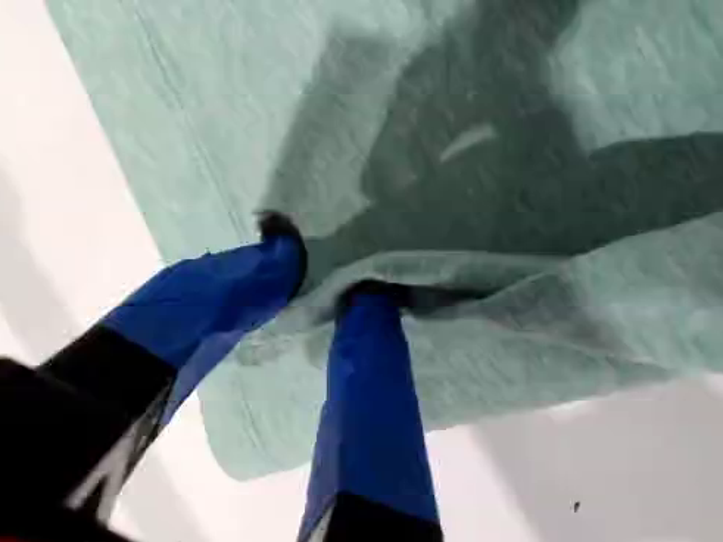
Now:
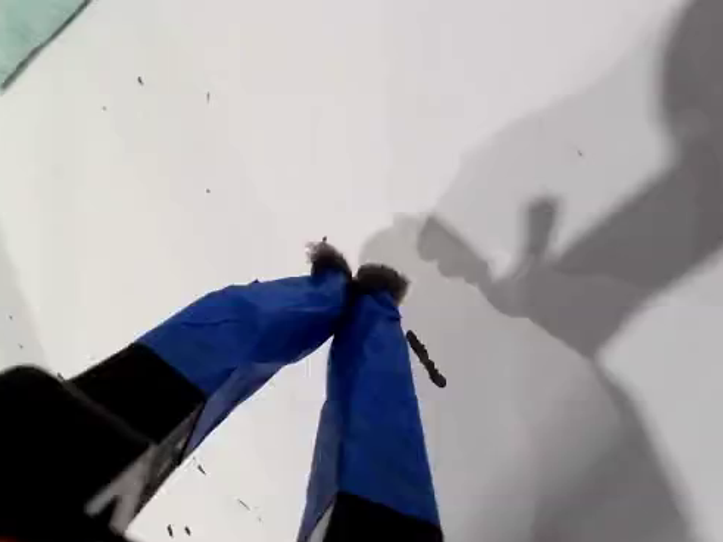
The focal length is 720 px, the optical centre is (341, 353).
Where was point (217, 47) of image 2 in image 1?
[584, 449]
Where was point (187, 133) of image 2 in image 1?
[518, 500]
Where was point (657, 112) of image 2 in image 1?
out of view
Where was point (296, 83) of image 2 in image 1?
[705, 529]
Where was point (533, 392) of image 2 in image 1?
out of view
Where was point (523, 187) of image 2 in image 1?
out of view
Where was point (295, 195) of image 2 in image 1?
out of view
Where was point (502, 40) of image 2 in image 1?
out of view
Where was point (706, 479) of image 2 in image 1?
out of view
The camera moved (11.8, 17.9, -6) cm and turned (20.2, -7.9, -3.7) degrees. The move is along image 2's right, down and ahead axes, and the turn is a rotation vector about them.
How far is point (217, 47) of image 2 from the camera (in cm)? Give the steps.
In image 1: (584, 449)
Lens distortion: small
Corrected for the turn = (584, 449) rotated by (-20.2, 7.9, 3.7) degrees = (725, 773)
Disparity in y = 773 − 47 = 726 px
Pixels from centre = 773 − 353 = 420 px
Depth = (focal length × move down − pixels from centre × move ahead) / disparity = (720 × 17.9 − 420 × (-6)) / 726 = (12888 − (-2520)) / 726 = 15408 / 726 = 21.2 cm
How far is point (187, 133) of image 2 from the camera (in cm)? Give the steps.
In image 1: (518, 500)
Lens distortion: small
Corrected for the turn = (518, 500) rotated by (-20.2, 7.9, 3.7) degrees = (646, 833)
Disparity in y = 833 − 133 = 700 px
Pixels from centre = 833 − 353 = 480 px
Depth = (focal length × move down − pixels from centre × move ahead) / disparity = (720 × 17.9 − 480 × (-6)) / 700 = (12888 − (-2880)) / 700 = 15768 / 700 = 22.5 cm
